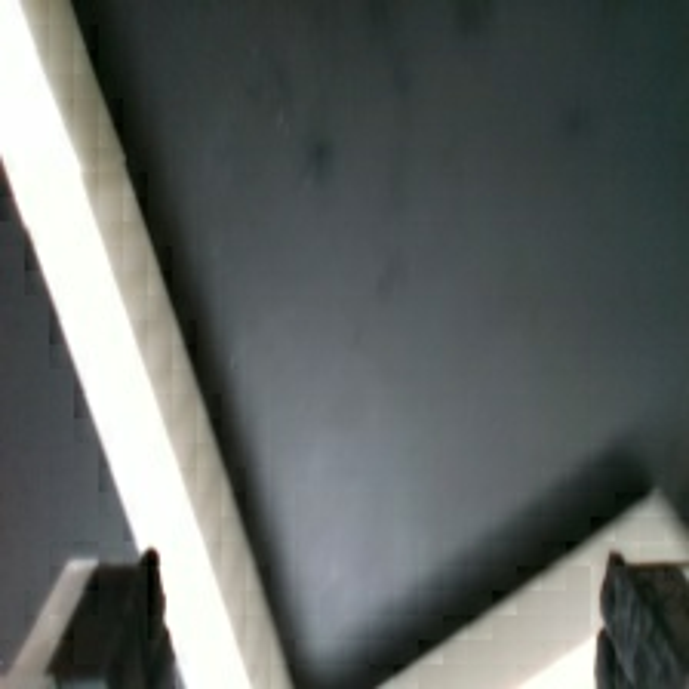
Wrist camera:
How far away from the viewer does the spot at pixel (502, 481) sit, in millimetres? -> I'd estimate 191 millimetres.
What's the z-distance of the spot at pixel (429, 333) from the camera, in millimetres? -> 184 millimetres.
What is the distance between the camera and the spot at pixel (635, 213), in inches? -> Roughly 6.9 inches from the viewpoint.
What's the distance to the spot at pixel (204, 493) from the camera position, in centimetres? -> It's roughly 17.5 centimetres from the lens.
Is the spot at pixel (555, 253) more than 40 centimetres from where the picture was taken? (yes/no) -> no
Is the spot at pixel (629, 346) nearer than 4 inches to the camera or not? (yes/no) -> no
